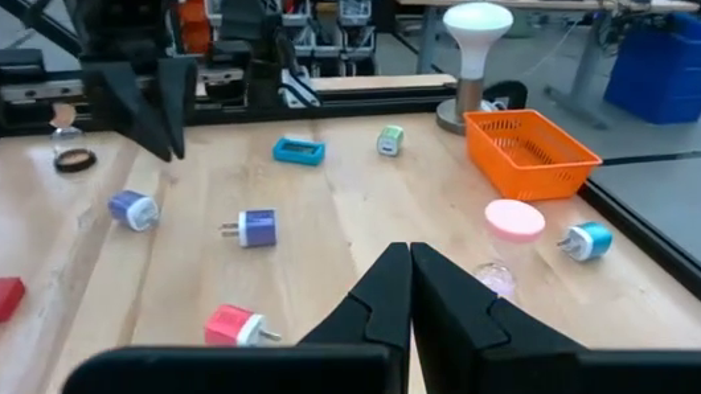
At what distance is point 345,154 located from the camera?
0.589 metres

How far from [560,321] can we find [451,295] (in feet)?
1.110

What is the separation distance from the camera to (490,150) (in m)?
0.518

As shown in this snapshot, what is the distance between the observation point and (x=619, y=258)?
16.78 inches

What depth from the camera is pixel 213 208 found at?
0.476 meters

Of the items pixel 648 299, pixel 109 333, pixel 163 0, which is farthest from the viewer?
pixel 648 299

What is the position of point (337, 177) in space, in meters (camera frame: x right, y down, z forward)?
(-0.015, -0.024, 0.536)

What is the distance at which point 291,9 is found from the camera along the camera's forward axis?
2.078 m

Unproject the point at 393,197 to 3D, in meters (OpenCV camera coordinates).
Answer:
(0.051, 0.000, 0.504)

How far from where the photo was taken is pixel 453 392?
0.069 metres

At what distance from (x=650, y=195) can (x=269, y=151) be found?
2.197m

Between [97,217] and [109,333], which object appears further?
[97,217]

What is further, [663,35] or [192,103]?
[663,35]

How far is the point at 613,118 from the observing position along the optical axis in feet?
9.253

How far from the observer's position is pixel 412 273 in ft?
0.280

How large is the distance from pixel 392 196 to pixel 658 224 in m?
1.913

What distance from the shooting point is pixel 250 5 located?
563mm

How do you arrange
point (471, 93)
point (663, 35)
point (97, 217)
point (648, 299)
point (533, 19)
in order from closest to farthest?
point (648, 299)
point (97, 217)
point (471, 93)
point (663, 35)
point (533, 19)

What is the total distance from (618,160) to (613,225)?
2190 millimetres

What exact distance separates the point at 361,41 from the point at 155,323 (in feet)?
6.826

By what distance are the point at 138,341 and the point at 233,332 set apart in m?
0.083

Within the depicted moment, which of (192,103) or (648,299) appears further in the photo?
(648,299)

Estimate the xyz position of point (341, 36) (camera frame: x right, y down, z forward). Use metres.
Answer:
(-0.043, -0.829, 2.173)
